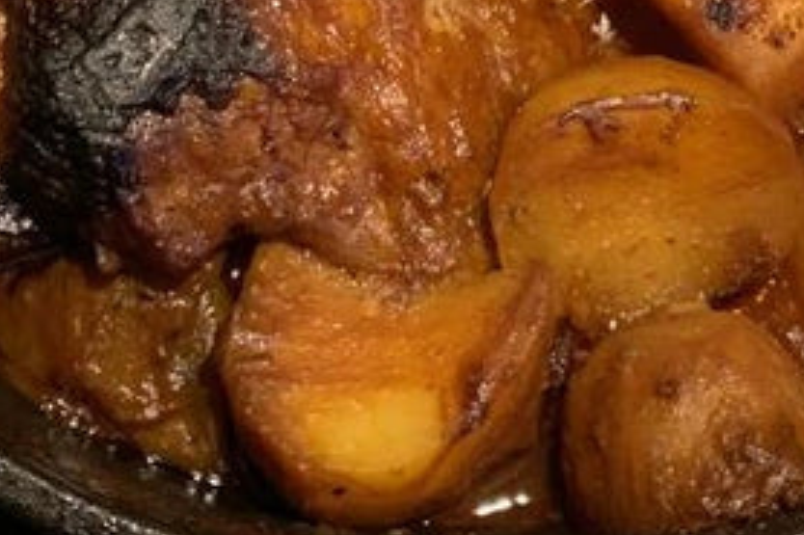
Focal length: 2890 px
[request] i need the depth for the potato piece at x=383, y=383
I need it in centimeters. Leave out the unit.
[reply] 50.1
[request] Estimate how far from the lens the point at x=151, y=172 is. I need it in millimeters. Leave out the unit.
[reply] 505
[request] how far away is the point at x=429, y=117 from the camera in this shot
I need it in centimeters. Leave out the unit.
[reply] 52.6
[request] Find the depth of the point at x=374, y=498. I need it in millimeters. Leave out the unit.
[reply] 501
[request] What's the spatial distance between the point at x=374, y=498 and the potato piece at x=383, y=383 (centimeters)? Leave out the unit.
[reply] 2.0
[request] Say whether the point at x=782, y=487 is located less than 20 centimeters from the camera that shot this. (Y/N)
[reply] N
